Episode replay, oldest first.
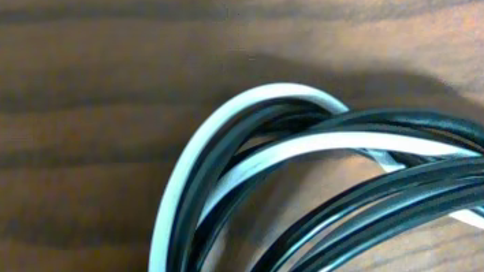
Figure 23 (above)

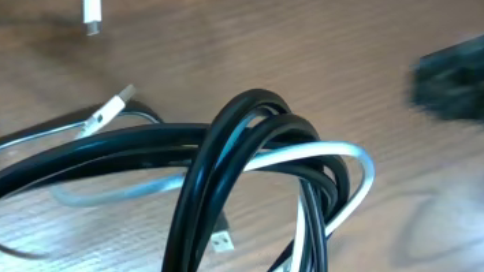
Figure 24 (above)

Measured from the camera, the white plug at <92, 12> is 234 millimetres away.
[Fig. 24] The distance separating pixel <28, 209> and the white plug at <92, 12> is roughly 112 millimetres.
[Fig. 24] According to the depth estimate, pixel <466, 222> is 377 millimetres from the camera.
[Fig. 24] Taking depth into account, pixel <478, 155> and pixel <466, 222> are 54 millimetres apart.
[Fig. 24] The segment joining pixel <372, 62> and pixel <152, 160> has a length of 260 millimetres.
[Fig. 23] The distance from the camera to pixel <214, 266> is 98 millimetres.
